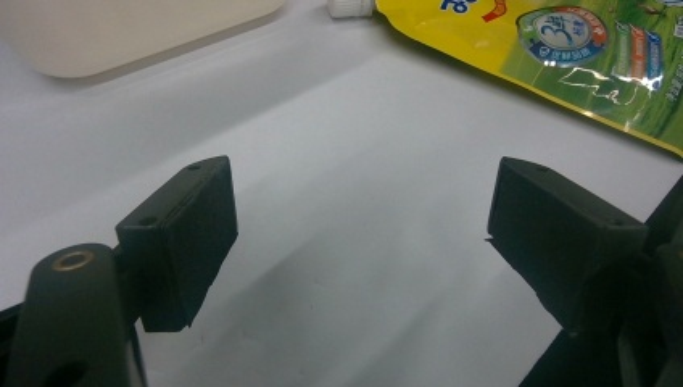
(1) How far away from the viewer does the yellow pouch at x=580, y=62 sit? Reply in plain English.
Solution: From where the picture was taken, the yellow pouch at x=580, y=62 is about 0.162 meters away.
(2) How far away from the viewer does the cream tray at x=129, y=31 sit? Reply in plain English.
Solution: From where the picture was taken, the cream tray at x=129, y=31 is about 0.146 meters away.
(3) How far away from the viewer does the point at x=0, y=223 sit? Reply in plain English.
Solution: From where the picture was taken, the point at x=0, y=223 is about 0.117 meters away.
